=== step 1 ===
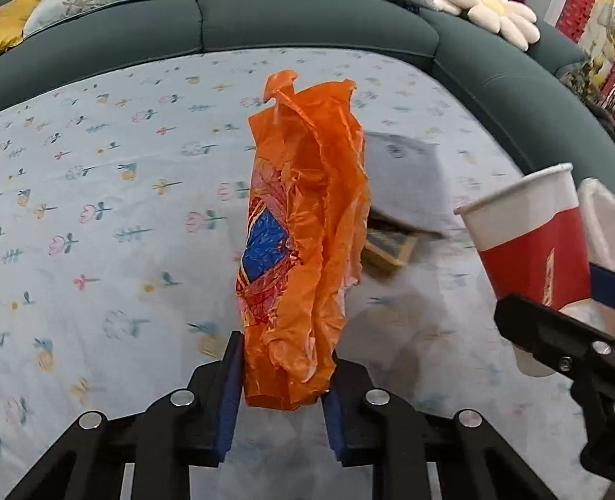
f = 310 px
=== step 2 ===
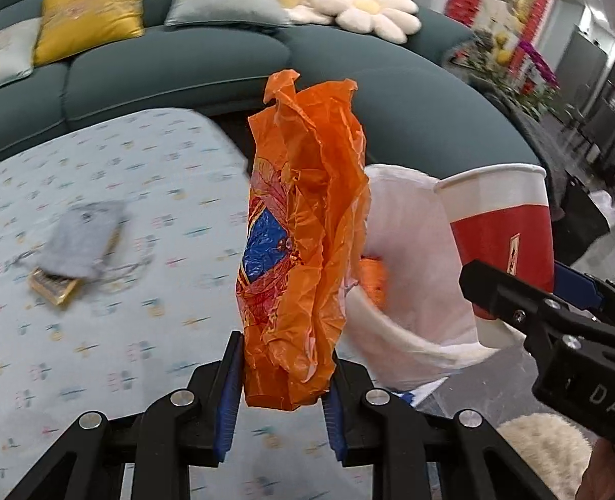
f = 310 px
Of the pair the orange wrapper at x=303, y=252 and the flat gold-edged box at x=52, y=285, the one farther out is the flat gold-edged box.
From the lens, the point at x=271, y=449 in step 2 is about 7 inches away.
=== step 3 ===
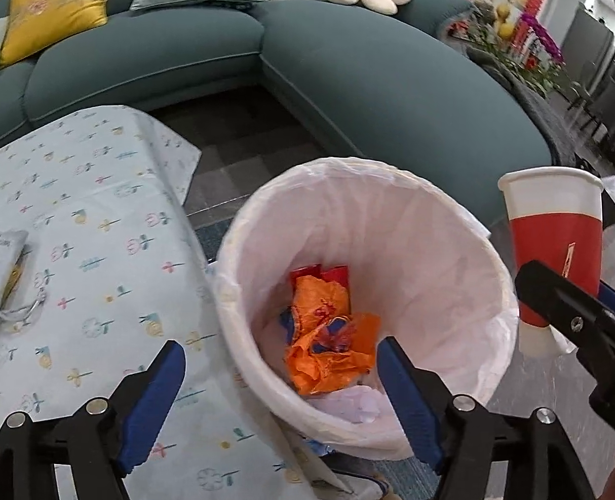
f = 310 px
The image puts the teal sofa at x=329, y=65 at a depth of 24 inches.
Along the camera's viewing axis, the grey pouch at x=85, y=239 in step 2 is 9 inches out.
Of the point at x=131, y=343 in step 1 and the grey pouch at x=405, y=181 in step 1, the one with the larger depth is the grey pouch at x=405, y=181 in step 1.
